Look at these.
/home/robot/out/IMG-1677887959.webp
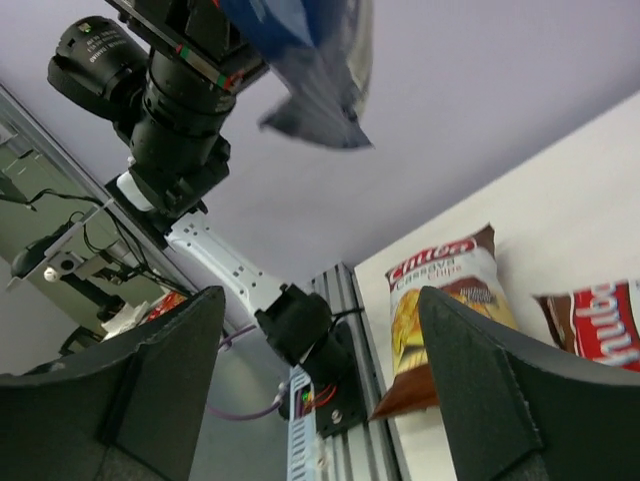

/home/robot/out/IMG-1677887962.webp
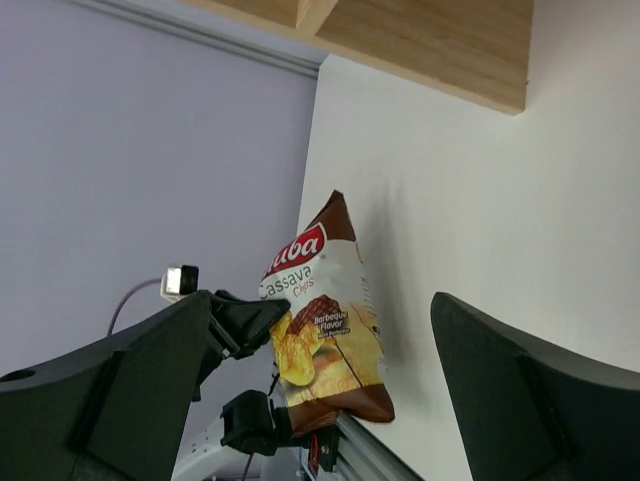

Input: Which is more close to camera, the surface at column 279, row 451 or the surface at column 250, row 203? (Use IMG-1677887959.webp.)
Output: surface at column 279, row 451
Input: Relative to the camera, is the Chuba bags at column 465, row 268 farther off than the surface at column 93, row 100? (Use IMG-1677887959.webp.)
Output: yes
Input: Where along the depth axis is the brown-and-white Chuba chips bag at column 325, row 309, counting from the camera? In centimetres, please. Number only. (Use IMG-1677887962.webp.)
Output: 44.5
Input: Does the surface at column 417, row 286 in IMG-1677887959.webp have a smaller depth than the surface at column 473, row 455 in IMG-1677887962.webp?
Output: no
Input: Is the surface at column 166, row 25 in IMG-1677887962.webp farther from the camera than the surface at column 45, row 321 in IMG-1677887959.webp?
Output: no
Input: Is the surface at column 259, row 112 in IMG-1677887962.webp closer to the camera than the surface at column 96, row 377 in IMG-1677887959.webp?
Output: no
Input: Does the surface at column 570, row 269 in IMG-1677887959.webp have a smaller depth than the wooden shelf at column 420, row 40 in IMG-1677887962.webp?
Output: no
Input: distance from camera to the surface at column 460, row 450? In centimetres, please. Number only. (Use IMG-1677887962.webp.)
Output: 35.7
